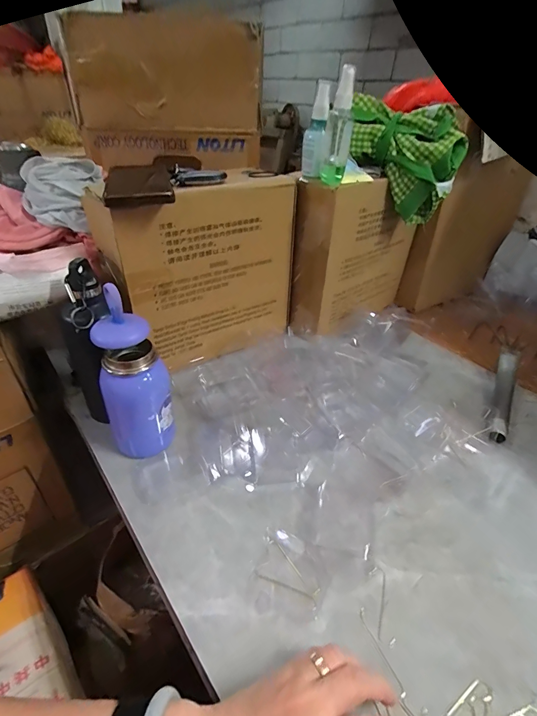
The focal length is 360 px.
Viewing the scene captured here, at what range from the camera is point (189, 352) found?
605 mm

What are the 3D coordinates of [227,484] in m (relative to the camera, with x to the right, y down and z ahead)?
(-0.050, 0.154, 0.439)

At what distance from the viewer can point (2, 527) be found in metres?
0.590

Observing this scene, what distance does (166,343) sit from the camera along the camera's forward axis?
568 mm

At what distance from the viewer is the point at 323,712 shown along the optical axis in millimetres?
234

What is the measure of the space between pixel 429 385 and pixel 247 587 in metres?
0.392

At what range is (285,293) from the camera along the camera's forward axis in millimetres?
662

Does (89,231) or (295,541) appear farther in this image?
(89,231)

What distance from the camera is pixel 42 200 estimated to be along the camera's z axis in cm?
56.5

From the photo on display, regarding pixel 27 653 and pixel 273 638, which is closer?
pixel 273 638

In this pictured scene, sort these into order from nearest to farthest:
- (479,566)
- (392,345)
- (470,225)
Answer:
(479,566) < (392,345) < (470,225)

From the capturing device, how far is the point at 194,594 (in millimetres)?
338

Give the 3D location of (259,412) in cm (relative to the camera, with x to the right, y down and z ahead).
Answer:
(-1.3, 7.8, 51.7)

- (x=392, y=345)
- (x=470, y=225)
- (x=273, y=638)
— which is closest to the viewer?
(x=273, y=638)

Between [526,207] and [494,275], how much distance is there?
172mm

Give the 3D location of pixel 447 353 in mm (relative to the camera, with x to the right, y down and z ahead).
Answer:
(331, -8, 670)

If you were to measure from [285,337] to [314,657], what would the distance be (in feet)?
1.535

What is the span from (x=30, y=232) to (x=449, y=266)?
0.830 meters

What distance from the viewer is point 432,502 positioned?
42.1 cm

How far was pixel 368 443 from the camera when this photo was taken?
484 millimetres

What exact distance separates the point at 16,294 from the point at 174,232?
202 millimetres

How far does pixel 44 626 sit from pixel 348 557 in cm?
49.1

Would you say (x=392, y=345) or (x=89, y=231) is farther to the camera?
(x=392, y=345)
